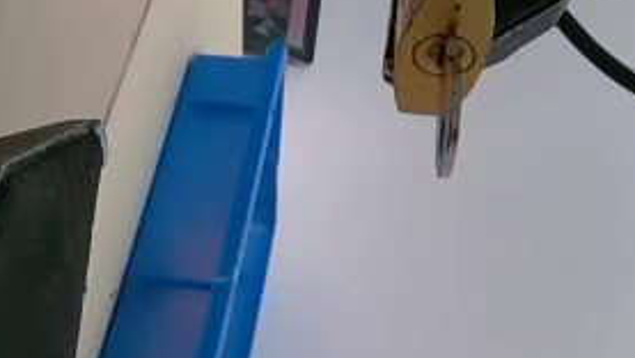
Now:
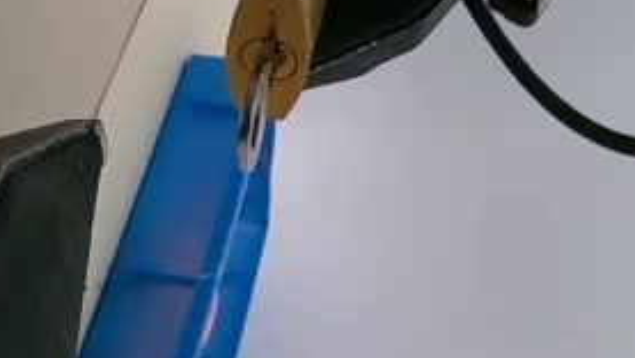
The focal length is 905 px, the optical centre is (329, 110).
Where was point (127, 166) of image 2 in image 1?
[136, 170]
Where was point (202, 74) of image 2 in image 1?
[209, 74]
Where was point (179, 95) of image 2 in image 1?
[185, 96]
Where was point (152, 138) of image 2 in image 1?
[158, 142]
